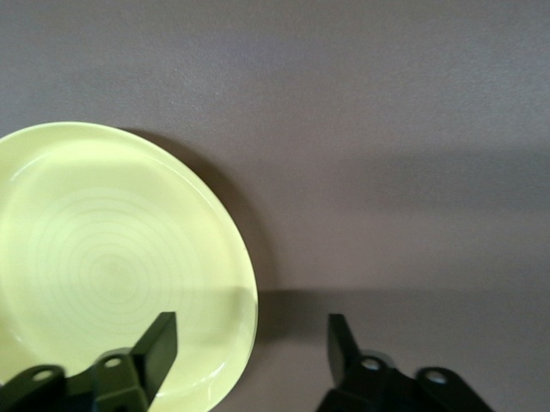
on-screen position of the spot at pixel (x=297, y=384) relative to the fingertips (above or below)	Below.
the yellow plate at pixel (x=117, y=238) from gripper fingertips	9.2 centimetres.
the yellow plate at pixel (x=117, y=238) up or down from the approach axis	Up.
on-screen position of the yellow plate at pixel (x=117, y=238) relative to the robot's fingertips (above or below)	Above.
